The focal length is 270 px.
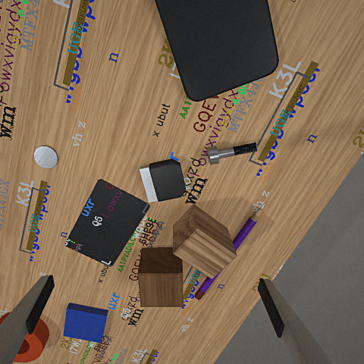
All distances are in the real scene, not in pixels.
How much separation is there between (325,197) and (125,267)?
0.205 meters

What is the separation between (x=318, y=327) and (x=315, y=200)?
1.642 m

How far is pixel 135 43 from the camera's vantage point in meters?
0.200

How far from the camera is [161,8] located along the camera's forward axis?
18.5cm

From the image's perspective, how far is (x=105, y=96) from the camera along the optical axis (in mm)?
213

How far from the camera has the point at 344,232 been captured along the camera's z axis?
4.317 feet

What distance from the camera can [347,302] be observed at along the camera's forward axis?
4.880ft

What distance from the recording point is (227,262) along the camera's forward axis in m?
0.225

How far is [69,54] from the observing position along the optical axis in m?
0.201

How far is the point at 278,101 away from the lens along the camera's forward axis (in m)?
0.221

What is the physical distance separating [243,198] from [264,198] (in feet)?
0.061

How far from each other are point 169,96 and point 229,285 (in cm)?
20.4

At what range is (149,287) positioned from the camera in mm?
241

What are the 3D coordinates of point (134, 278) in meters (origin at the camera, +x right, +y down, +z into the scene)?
(-0.051, 0.104, 0.287)

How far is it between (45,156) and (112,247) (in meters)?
0.110

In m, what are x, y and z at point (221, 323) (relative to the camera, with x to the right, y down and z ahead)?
(0.044, 0.163, 0.315)

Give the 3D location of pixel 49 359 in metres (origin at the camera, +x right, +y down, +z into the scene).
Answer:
(-0.170, 0.227, 0.334)
